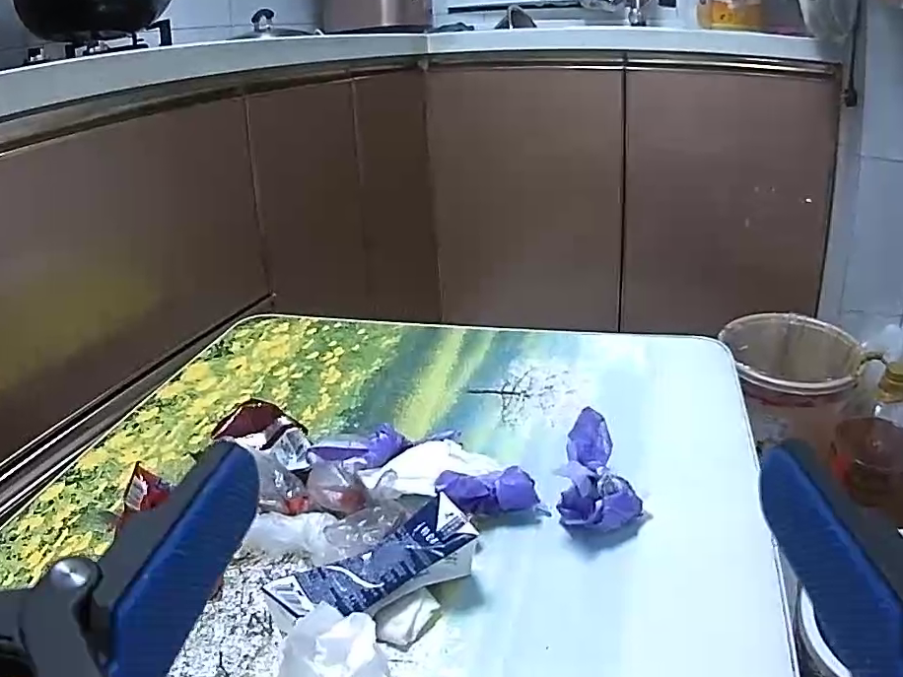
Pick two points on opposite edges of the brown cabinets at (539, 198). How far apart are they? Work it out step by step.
Actual size ≈ 44.1 cm
Endpoints: (433, 198), (622, 198)
Size in pixels = 622 - 433 = 189 px
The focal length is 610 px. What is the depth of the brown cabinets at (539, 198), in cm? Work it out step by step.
Distance from the camera = focal length · actual size / size in pixels = 610 · 44.1 / 189 = 142.3 cm
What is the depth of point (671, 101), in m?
1.19
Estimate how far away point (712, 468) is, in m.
0.44
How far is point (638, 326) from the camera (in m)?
1.38
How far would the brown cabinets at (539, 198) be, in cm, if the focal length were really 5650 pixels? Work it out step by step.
Distance from the camera = focal length · actual size / size in pixels = 5650 · 44.1 / 189 = 1318.3 cm
